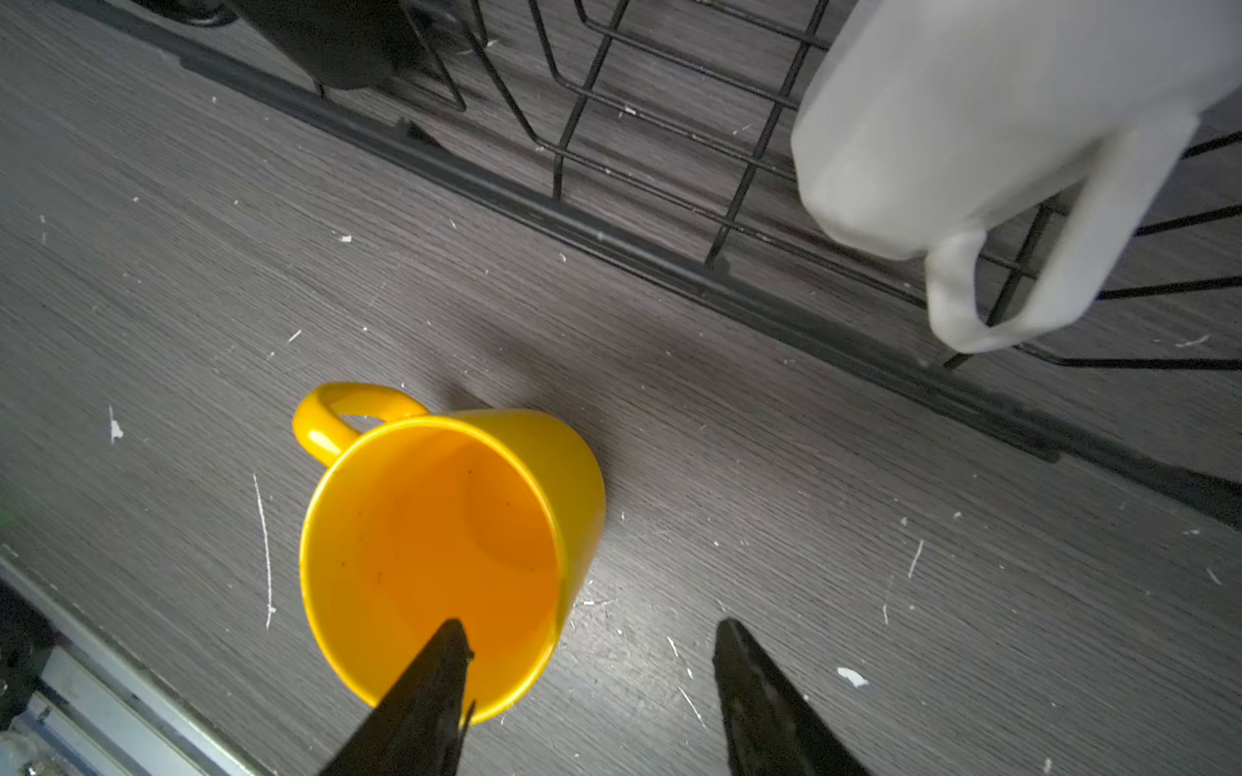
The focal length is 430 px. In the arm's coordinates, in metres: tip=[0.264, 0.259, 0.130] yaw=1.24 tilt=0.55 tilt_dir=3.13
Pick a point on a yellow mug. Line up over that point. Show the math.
Yellow mug: pixel (416, 561)
Going straight down, the gripper lands at: (635, 516)
Error right in the image ≈ -0.082 m
Error up in the image ≈ -0.007 m
Image right, in the arm's axes = (cos(yaw), sin(yaw)) = (cos(1.24), sin(1.24)) = (0.325, 0.946)
Image up, in the arm's axes = (-sin(yaw), cos(yaw)) = (-0.946, 0.325)
Move = error right × image right + error up × image up = -0.082 × (0.325, 0.946) + (-0.007) × (-0.946, 0.325) = (-0.020, -0.080) m
Target = tip + move = (0.264, 0.259) + (-0.020, -0.080) = (0.244, 0.179) m
Distance to move = √((-0.020)² + (-0.080)²) = 0.082 m
Lined up already (within 0.02 m)? 0.082 ≥ 0.02, so no
